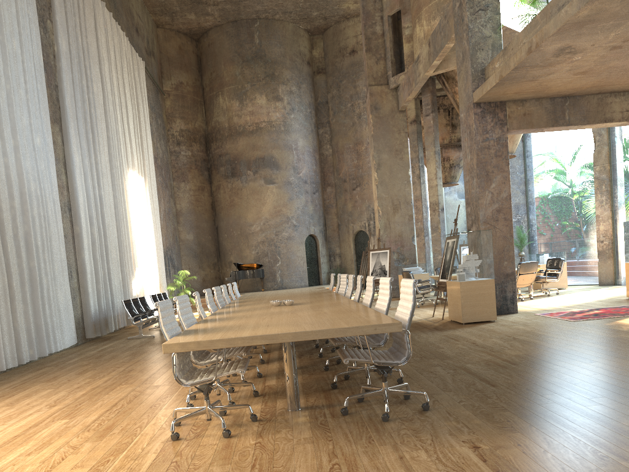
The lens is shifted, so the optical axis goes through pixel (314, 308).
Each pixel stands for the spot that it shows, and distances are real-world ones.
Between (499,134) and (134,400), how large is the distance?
786 cm

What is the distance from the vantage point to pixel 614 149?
29.1 meters

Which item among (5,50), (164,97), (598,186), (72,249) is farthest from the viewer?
(164,97)

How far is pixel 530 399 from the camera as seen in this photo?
4247 millimetres

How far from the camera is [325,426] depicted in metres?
4.00

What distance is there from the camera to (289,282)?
2320 cm

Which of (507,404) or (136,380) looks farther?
(136,380)

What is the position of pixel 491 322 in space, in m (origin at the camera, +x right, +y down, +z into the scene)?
(2.97, 0.22, 9.06)

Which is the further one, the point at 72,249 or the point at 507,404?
the point at 72,249

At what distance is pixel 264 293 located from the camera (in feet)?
33.7

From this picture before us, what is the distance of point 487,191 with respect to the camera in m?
9.82

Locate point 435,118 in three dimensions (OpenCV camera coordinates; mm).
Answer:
(3545, -5552, 15774)

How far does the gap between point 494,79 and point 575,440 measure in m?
7.19

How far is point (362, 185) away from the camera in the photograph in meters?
23.5

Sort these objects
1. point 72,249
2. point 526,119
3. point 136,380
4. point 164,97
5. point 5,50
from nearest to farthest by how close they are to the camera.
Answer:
point 136,380 < point 5,50 < point 526,119 < point 72,249 < point 164,97

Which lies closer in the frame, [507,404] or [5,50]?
[507,404]

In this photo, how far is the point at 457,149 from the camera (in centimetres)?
1838

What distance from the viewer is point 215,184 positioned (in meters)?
24.0

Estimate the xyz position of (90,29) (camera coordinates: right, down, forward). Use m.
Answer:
(-5.47, -6.83, 13.18)

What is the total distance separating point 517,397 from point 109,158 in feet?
41.3

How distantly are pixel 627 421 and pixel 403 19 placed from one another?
15.1 m

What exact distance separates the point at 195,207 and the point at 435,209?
38.1 feet

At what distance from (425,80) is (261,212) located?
10508 mm
